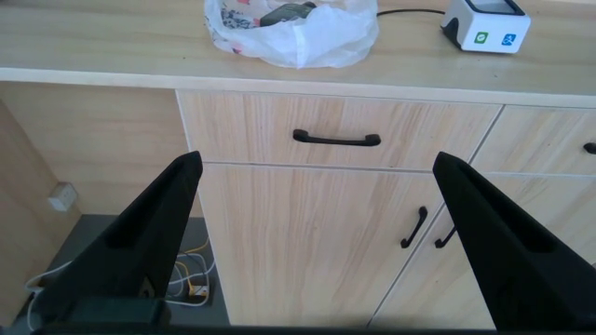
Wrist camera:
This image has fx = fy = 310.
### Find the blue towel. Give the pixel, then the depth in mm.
blue towel not found

### Find the table. Give the pixel, then the depth in mm.
(112, 46), 449 millimeters

### Length of the cupboard drawer at pixel (335, 130) (longest side)? (Unit: mm)
443

